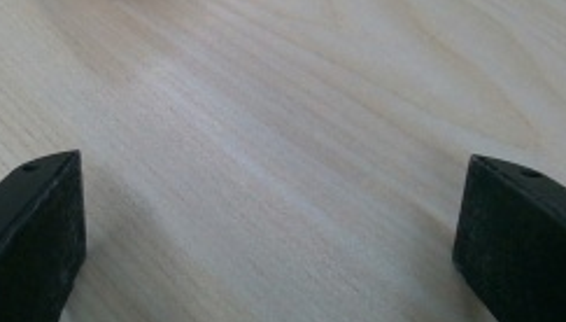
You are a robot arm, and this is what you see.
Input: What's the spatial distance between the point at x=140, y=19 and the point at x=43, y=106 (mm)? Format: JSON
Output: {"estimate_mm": 35}
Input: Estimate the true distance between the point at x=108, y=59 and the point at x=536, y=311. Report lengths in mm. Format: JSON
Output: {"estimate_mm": 103}
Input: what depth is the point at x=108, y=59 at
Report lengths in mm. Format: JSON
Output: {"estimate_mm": 123}
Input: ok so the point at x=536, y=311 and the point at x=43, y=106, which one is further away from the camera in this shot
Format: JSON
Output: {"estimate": "point at x=43, y=106"}
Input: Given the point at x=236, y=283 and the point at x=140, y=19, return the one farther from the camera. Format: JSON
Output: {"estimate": "point at x=140, y=19"}
